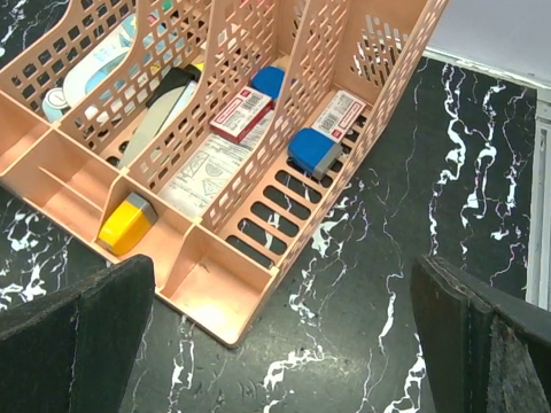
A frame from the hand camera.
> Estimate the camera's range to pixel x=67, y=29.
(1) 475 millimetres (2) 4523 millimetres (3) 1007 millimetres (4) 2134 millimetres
(1) 475 millimetres
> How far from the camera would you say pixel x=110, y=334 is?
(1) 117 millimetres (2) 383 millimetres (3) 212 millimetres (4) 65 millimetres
(1) 117 millimetres
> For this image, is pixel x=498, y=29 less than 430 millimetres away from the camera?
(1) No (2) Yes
(1) No
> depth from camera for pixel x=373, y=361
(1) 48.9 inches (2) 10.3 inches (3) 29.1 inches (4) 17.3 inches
(4) 17.3 inches
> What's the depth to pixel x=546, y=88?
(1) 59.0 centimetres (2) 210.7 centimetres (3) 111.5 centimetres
(1) 59.0 centimetres
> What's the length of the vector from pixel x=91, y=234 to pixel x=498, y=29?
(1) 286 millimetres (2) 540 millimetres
(2) 540 millimetres
